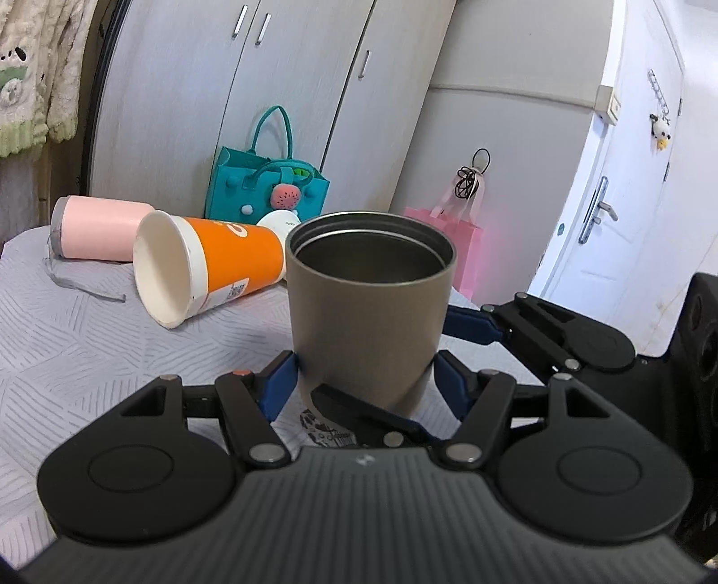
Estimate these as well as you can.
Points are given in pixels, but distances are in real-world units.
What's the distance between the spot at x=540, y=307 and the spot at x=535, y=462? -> The direct distance between the spot at x=540, y=307 and the spot at x=535, y=462 works out to 14.9 cm.
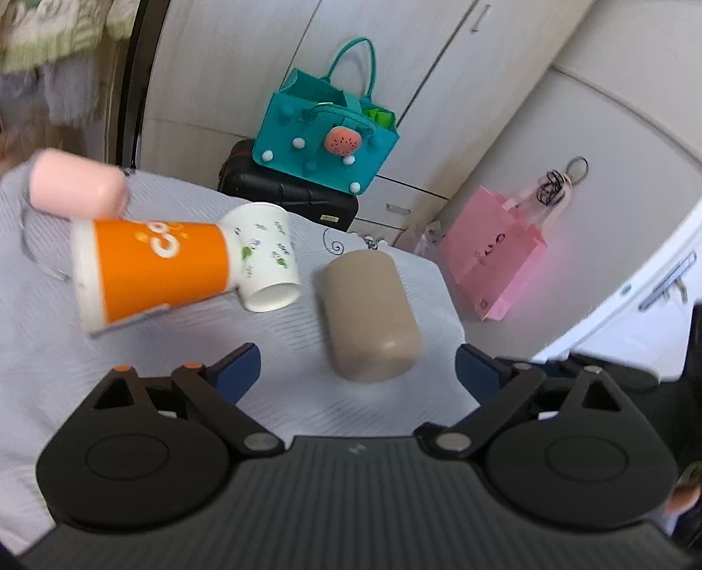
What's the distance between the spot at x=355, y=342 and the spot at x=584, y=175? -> The direct distance between the spot at x=355, y=342 and the spot at x=584, y=175 works out to 80.9 cm.
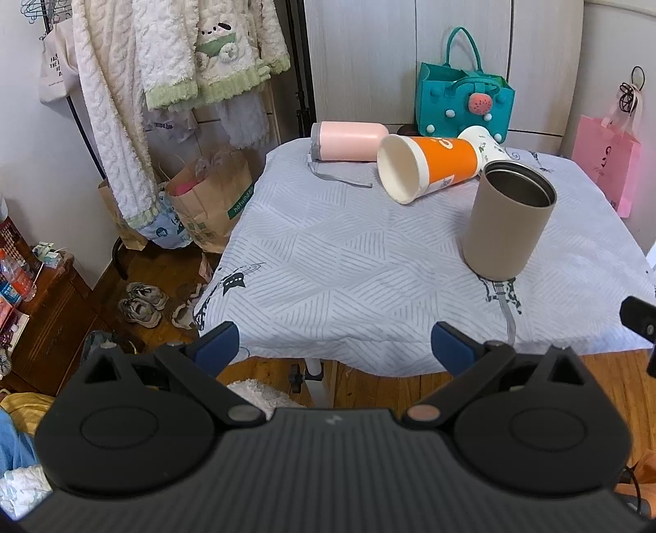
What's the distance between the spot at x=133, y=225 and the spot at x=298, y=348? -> The direct distance between the spot at x=133, y=225 and the spot at x=298, y=348 works out to 81.0 cm.
